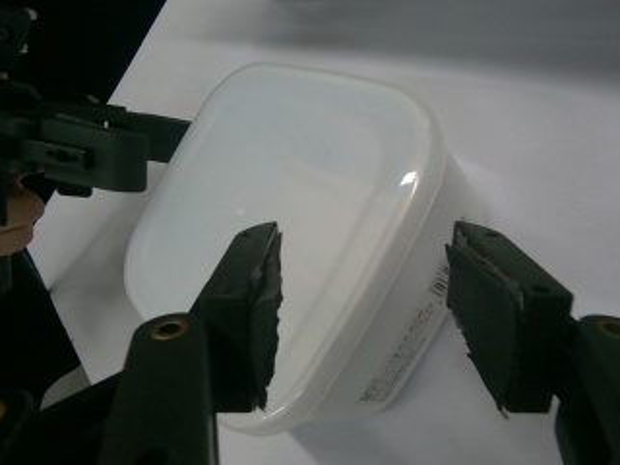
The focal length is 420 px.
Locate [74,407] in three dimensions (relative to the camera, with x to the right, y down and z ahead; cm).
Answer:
(-3.5, 2.6, 6.4)

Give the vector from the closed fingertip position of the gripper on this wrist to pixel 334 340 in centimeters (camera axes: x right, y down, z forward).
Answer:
(-0.8, 2.0, -0.2)

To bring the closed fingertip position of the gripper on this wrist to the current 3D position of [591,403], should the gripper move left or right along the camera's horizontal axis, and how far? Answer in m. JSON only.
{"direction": "right", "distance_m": 0.026}

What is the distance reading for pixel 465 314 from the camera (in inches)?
3.59

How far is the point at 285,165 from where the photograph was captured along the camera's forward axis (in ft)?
0.464

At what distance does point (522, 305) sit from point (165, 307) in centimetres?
12.7

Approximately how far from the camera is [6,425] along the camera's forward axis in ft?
0.179

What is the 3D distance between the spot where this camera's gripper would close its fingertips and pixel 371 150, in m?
0.034

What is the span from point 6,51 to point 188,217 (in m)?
0.134

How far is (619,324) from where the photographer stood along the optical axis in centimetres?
6.6

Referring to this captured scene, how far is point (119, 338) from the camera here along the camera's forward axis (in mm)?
290

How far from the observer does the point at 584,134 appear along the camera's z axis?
145 millimetres

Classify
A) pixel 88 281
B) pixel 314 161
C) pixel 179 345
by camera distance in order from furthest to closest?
pixel 88 281, pixel 314 161, pixel 179 345

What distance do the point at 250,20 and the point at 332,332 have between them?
0.950 ft

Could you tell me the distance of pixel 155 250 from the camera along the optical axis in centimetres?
17.4

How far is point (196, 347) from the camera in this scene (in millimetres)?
65

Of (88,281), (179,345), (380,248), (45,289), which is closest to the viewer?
(179,345)

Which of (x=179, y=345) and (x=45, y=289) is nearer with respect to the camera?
(x=179, y=345)

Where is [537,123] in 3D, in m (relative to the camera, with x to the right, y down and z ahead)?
(0.088, -0.042, 0.157)

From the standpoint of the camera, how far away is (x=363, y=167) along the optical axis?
0.121 meters

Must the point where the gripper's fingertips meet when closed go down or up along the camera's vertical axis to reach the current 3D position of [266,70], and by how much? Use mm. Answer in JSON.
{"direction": "up", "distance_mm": 72}

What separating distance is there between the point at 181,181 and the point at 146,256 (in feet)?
0.113

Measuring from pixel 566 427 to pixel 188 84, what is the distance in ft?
1.164

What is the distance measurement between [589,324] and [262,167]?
0.110 meters

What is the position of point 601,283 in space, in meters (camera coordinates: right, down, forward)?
(0.092, 0.016, 0.127)

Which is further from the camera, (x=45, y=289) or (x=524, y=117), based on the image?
(x=45, y=289)

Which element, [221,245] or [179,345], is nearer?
[179,345]
